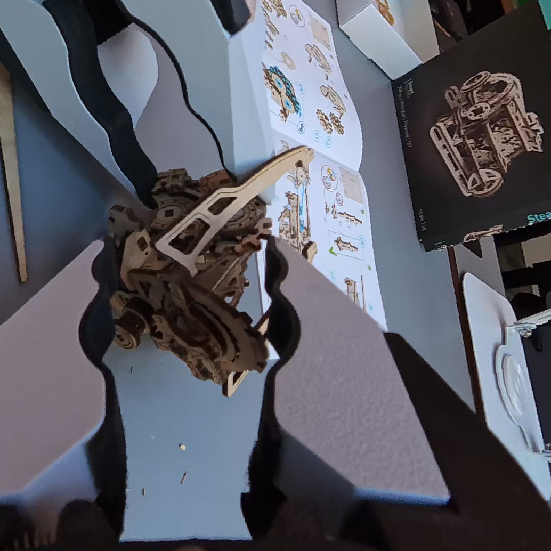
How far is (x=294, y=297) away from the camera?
106mm

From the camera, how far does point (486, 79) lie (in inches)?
17.09

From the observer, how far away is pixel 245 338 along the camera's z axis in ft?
0.432

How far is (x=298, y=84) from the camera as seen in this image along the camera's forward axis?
32.0cm

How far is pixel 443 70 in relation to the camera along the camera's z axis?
1.520 ft

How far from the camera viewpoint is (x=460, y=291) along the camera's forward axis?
50.2 centimetres

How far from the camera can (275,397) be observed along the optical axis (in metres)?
0.079

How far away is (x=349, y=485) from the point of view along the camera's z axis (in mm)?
66

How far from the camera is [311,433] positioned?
0.240ft
